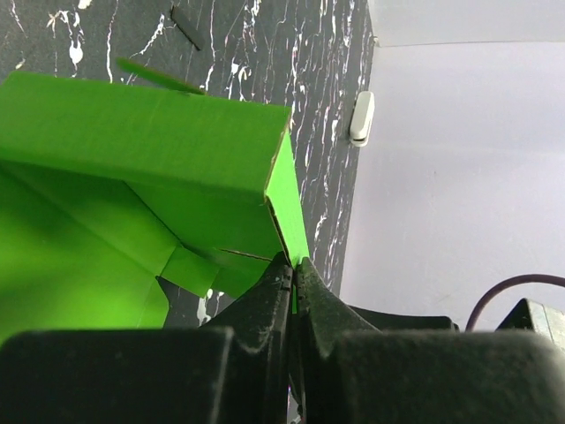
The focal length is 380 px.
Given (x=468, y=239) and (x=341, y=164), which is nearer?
(x=341, y=164)

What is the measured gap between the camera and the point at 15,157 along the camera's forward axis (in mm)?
92

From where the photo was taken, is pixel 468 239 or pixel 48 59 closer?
pixel 48 59

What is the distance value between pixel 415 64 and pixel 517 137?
10.28 inches

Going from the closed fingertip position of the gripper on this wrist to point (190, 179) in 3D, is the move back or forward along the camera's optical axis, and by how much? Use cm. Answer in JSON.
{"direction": "back", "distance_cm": 6.5}

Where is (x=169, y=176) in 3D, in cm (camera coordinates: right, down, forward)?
(-2.5, -0.8, 8.4)

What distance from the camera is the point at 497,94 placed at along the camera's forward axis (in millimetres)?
750

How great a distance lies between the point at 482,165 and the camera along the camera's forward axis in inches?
28.93

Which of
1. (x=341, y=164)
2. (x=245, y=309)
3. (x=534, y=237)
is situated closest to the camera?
(x=245, y=309)

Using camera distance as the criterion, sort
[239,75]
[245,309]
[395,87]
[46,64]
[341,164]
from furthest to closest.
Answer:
[395,87]
[341,164]
[239,75]
[46,64]
[245,309]

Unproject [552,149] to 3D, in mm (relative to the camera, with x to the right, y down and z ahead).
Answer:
(514, -119, 700)

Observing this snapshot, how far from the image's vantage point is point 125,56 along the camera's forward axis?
17.2cm

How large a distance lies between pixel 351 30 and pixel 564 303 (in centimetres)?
59.6

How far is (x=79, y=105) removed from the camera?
0.093m

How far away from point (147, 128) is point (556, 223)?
795 mm

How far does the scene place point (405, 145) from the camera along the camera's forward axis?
0.792m

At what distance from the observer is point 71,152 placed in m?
0.088

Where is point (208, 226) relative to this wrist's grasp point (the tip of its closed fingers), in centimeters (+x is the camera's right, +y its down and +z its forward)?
(-3.7, -1.3, 2.4)

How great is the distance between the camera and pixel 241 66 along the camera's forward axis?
0.274 m

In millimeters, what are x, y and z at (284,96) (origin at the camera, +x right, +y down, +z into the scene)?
(2, -107, 358)

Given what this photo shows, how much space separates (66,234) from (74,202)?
0.013m

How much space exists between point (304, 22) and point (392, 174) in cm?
46.4

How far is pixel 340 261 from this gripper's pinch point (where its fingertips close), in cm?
59.0

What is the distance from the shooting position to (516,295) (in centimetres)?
67.5

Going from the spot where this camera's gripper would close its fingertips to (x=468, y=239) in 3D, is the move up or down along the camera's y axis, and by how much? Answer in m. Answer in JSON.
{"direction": "down", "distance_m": 0.035}

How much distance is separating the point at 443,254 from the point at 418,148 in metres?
0.223

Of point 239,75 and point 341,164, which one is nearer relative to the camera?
point 239,75
